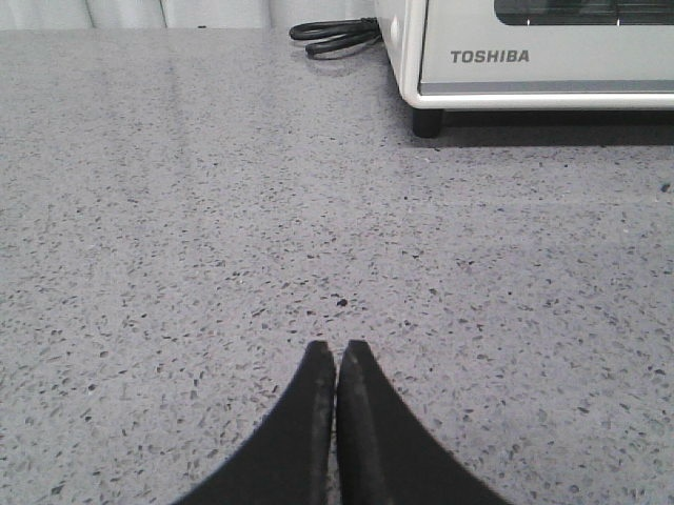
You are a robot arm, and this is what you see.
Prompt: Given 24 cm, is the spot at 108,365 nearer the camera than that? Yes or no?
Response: Yes.

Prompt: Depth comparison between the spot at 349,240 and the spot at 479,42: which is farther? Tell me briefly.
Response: I think the spot at 479,42.

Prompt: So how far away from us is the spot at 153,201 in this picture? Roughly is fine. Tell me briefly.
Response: Maybe 26 cm.

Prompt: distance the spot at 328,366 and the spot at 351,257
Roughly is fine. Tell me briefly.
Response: That's roughly 12 cm.

